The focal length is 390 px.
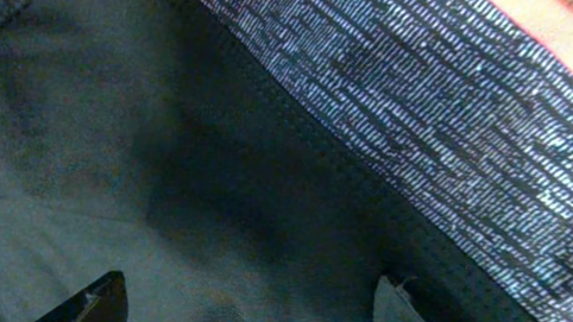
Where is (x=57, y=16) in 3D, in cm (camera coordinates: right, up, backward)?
(-7.2, 4.6, -11.4)

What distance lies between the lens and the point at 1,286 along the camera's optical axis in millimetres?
137

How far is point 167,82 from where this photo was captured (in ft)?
0.355

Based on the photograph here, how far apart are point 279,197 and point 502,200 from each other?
0.167ft

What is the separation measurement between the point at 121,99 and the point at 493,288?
110 mm

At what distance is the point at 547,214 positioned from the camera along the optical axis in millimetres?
86

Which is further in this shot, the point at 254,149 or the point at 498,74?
the point at 254,149

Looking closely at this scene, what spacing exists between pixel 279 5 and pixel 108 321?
0.082 metres

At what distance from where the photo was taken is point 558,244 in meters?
0.086

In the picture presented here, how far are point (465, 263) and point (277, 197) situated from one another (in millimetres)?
47

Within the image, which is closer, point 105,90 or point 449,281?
point 449,281

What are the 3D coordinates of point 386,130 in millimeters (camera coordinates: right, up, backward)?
(23, 7, -92)

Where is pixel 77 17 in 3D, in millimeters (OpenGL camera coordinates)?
(-64, 44, -113)

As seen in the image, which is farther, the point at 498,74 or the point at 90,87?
the point at 90,87

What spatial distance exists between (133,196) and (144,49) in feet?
0.143

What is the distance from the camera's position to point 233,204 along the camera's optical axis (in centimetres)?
10.6

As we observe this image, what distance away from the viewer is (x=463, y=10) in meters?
0.084

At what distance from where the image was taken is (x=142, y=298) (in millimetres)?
118

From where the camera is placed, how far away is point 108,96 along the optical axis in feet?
0.372

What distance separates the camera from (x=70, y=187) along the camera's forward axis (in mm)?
118
